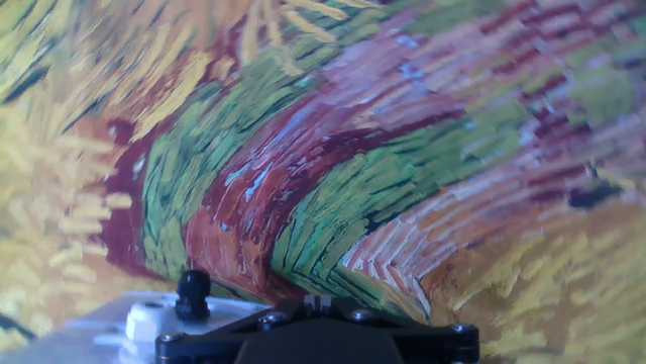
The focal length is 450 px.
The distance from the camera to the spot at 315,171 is 16.8 in.
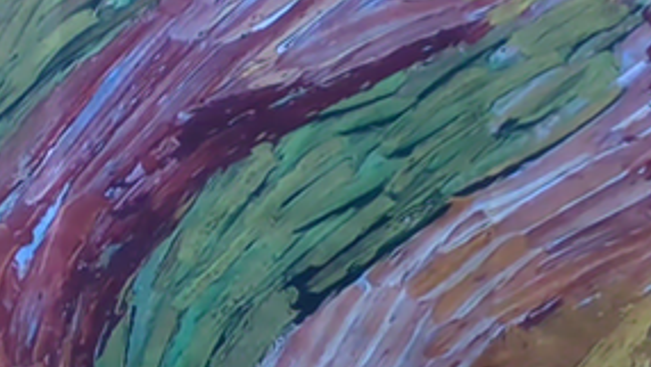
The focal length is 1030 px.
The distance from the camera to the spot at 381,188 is 16.9 in.
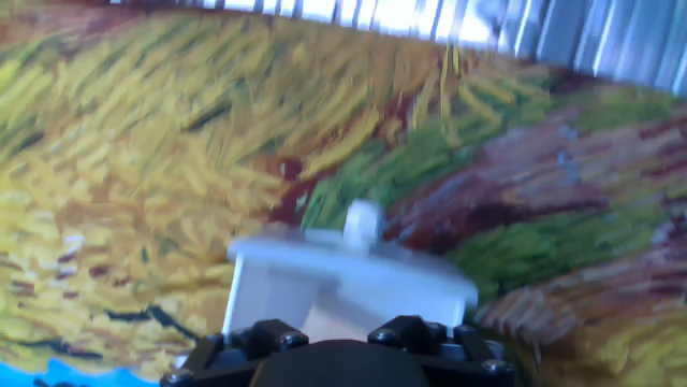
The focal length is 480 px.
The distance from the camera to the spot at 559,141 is 19.0 in.
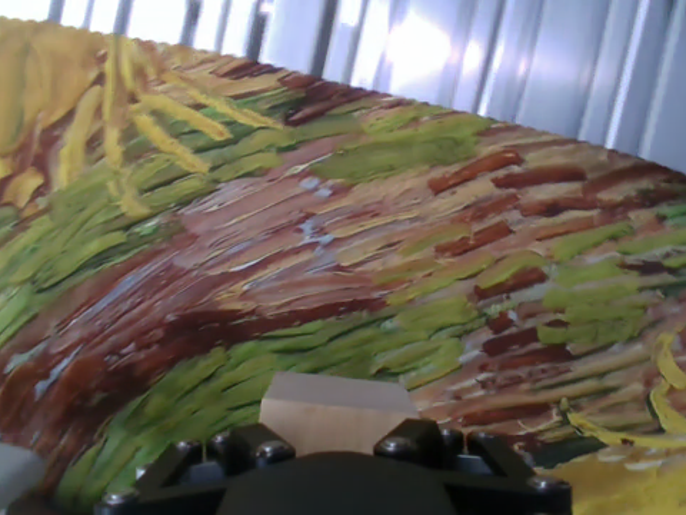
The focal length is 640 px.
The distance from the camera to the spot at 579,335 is 15.8 in.
